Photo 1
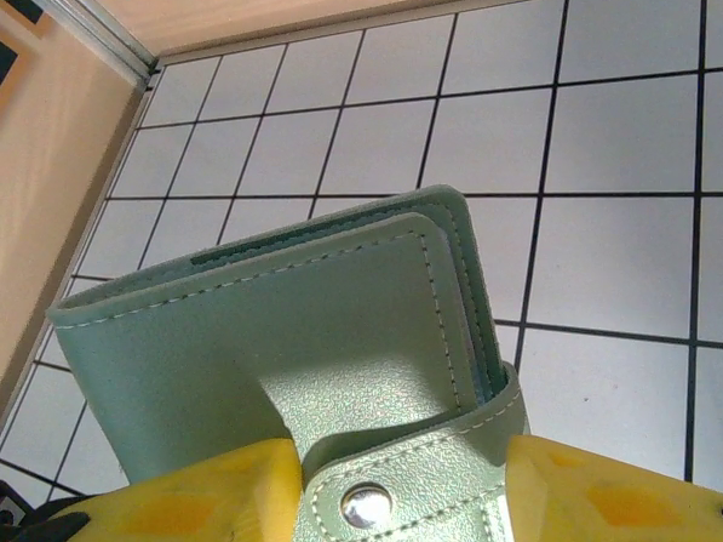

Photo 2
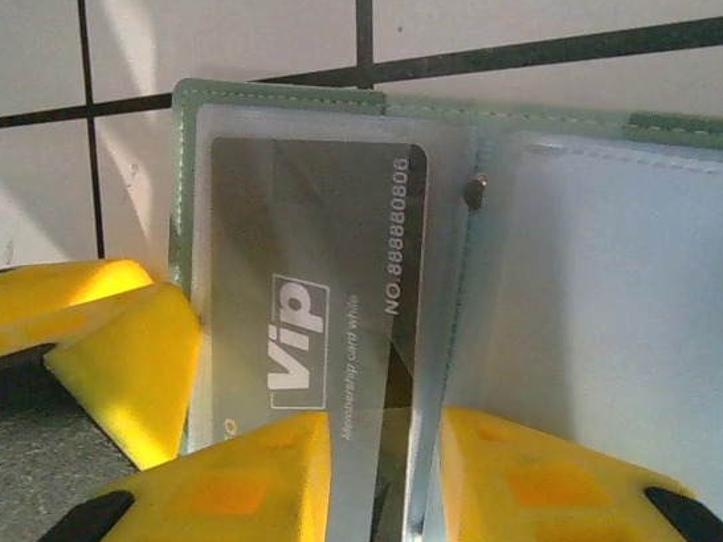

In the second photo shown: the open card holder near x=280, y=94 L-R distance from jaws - 0.9 inches to the left
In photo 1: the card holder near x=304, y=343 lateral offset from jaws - 0.6 inches to the left
